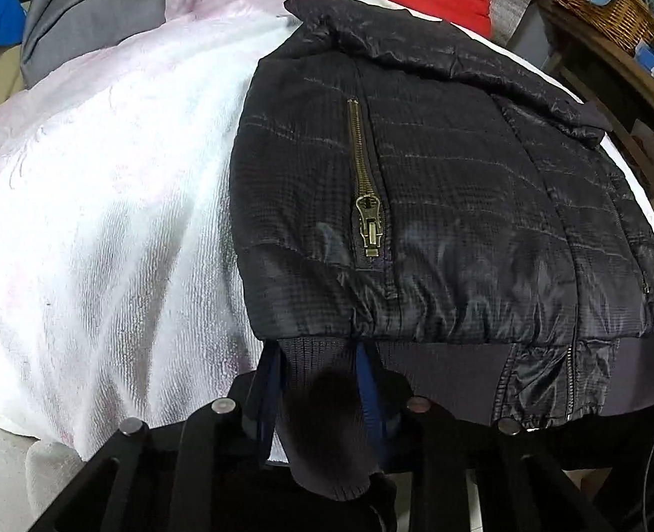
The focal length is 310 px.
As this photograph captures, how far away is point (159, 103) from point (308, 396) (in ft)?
0.81

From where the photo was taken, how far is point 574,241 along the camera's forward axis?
0.18 metres

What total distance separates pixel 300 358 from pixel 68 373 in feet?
0.41

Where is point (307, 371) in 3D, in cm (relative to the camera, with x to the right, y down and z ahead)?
(-0.7, 4.1, 11.5)

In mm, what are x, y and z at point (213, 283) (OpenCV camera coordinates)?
(-56, 8, 144)

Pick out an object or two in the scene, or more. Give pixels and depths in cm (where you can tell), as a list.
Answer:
- knit band (441, 366)
- white blanket (91, 205): 15.4 cm

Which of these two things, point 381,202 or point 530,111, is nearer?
point 381,202

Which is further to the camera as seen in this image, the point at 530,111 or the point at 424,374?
the point at 530,111

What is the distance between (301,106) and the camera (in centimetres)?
18.3

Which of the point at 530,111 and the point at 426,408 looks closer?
the point at 426,408

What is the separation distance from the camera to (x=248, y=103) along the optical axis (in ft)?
0.55

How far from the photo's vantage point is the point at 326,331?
11.2 centimetres

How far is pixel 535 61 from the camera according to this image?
84.8 cm

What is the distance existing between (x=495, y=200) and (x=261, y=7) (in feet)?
1.72

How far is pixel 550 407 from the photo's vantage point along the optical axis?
14.5 centimetres

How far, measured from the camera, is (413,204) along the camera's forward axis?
15.5cm

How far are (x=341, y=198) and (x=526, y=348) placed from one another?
138 millimetres

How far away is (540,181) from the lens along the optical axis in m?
0.20
